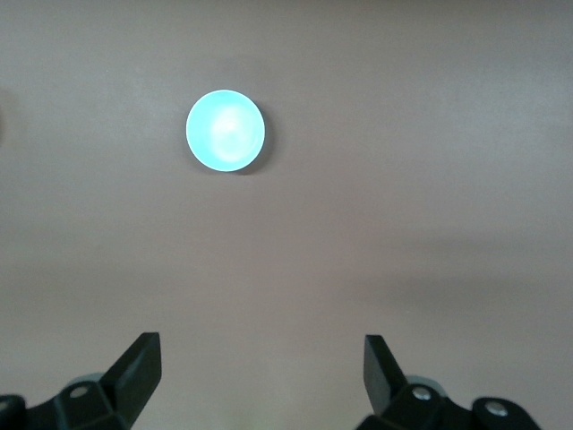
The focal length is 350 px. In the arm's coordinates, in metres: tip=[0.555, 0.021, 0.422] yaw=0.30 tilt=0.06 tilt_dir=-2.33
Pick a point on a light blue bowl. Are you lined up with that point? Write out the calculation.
Light blue bowl: at (226, 129)
Spot straight below the gripper: (293, 215)
Offset right in the image ≈ -0.106 m
Offset up in the image ≈ 0.140 m
Image right, in the arm's axes = (cos(yaw), sin(yaw)) = (cos(0.30), sin(0.30)) = (0.955, 0.296)
Image up, in the arm's axes = (-sin(yaw), cos(yaw)) = (-0.296, 0.955)
Move = offset right × image right + offset up × image up = -0.106 × (0.955, 0.296) + 0.140 × (-0.296, 0.955) = (-0.143, 0.102) m
New position = tip + move = (0.555, 0.021) + (-0.143, 0.102) = (0.412, 0.123) m
Distance to move = √((-0.143)² + 0.102²) = 0.176 m
Lined up (within 0.02 m)? 0.176 ≥ 0.02, so no
